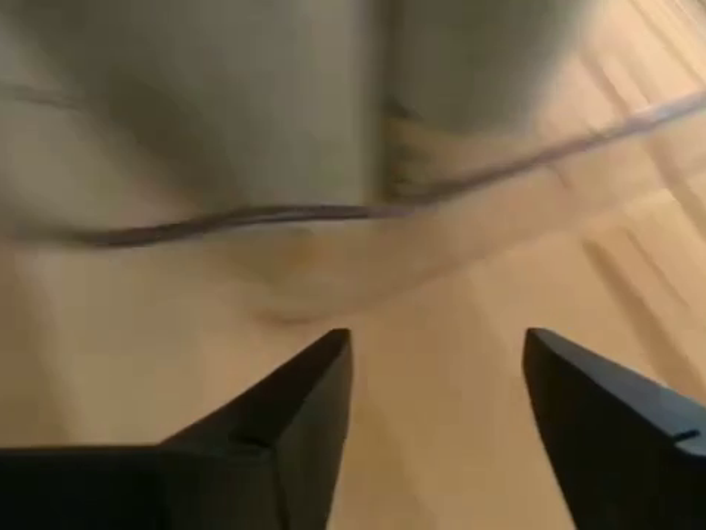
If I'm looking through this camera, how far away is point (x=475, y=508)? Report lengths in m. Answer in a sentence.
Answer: It's roughly 0.142 m from the lens.
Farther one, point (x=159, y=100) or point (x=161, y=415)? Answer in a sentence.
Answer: Point (x=159, y=100), it's more distant.
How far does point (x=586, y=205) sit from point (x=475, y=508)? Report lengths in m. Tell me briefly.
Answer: approx 0.112 m
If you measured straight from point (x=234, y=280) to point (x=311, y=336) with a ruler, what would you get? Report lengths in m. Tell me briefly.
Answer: 0.033 m or so.
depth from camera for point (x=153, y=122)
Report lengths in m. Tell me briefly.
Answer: 0.188 m or so.
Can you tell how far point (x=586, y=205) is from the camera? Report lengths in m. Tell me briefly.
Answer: Roughly 0.169 m.
